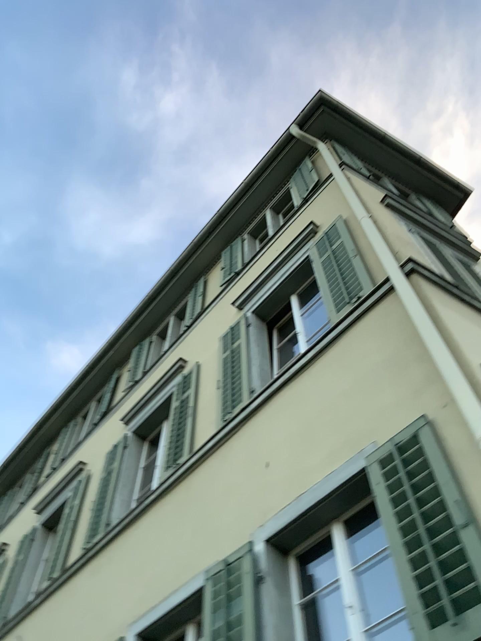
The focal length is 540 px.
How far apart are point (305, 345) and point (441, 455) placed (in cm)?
203

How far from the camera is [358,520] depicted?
147 inches

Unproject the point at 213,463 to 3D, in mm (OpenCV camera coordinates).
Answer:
(-244, 1370, 4930)

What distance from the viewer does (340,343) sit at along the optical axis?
4.36m

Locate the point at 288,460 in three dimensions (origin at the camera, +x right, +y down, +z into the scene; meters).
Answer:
(0.36, 1.08, 3.97)

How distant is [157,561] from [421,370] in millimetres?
2683

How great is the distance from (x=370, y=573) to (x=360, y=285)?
7.41ft

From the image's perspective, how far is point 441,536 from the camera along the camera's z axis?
250 cm

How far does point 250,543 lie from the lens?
11.9 ft

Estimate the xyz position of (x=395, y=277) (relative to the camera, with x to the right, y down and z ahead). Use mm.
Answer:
(1196, -280, 4094)

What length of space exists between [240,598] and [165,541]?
4.37ft

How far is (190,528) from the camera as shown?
4.47 meters

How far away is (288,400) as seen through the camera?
176 inches

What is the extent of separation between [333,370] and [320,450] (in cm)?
71

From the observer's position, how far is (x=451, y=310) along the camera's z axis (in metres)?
3.63

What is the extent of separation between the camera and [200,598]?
4020 millimetres

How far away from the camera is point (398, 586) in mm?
2578
